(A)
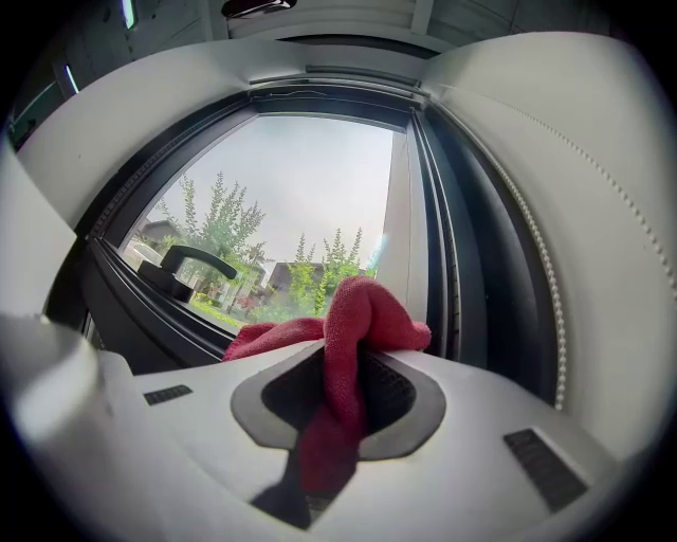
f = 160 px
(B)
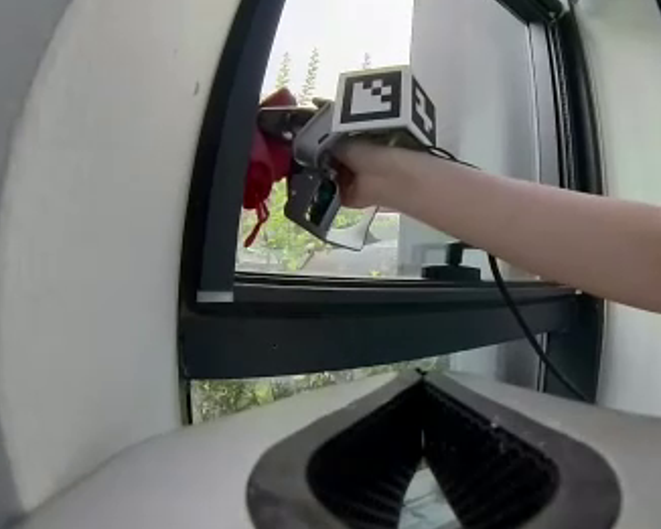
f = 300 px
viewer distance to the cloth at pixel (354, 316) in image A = 3.1 inches.
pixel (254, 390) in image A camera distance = 1.5 inches.
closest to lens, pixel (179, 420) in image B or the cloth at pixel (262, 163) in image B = Pixel (179, 420) in image B.
